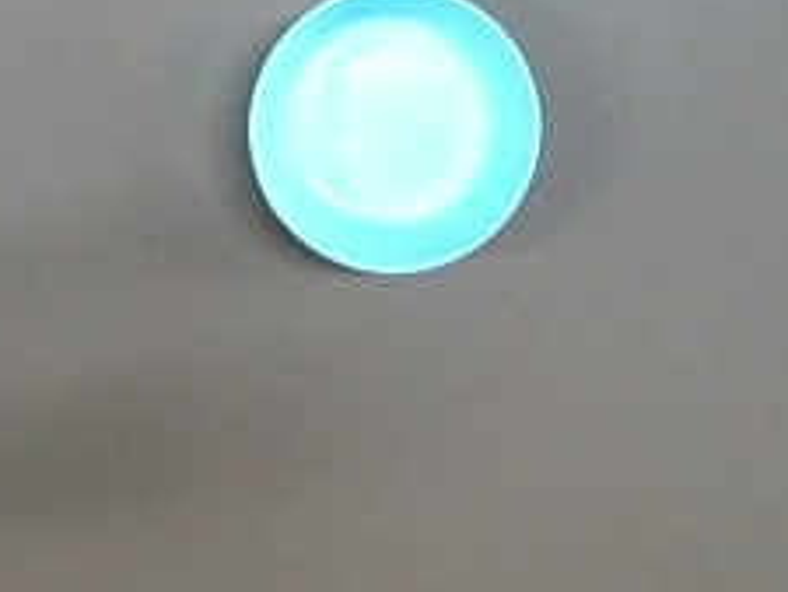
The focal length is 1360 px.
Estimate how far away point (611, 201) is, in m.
0.599
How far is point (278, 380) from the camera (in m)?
0.612
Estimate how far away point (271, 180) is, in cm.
57.3
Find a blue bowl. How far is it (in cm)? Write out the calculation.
Position in the image: (394, 106)
Opposite edges: (250, 127), (541, 127)
Apparent size = 541 − 250 = 291 px
True size ≈ 12.1 cm
Distance = focal length × true size ÷ apparent size = 1360 × 12.1 ÷ 291 = 56.5 cm
